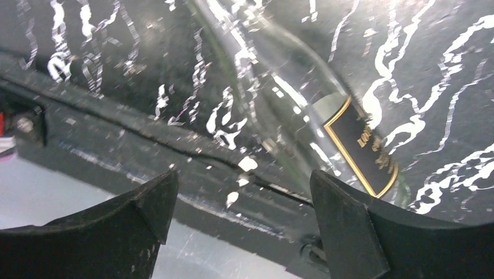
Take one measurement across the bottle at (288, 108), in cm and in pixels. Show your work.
True size: about 9.9 cm
Endpoints: (257, 133), (333, 74)
Apparent size = sqrt((333 - 257)^2 + (133 - 74)^2) = 96 px
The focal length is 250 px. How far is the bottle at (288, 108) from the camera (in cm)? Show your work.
Depth = focal length * true size / apparent size = 250 * 9.9 / 96 = 25.8 cm
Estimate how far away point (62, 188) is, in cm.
40.2
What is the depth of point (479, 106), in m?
0.225
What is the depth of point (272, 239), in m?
0.353
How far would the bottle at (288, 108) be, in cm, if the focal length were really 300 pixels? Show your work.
Depth = focal length * true size / apparent size = 300 * 9.9 / 96 = 30.9 cm
